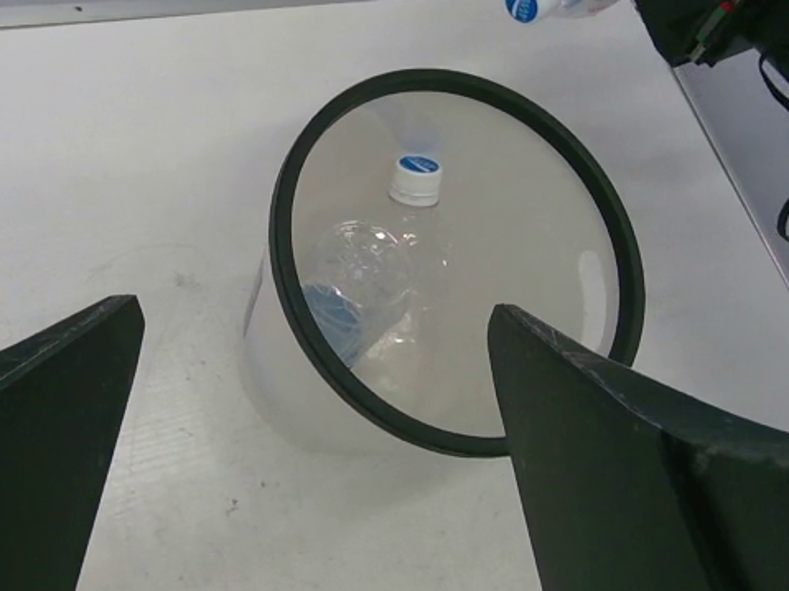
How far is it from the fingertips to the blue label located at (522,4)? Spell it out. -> thirteen inches
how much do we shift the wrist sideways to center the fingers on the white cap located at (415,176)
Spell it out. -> right by two inches
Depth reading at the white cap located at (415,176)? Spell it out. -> fifteen inches
